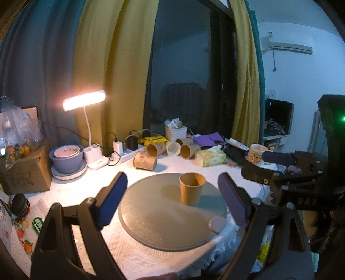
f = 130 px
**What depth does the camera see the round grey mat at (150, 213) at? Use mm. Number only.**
309

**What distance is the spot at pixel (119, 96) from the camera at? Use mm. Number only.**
554

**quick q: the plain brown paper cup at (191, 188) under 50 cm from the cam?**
Yes

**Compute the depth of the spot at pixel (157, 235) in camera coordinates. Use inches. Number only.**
9.5

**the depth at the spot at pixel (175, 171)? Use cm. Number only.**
53.1

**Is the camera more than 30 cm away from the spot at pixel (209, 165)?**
Yes

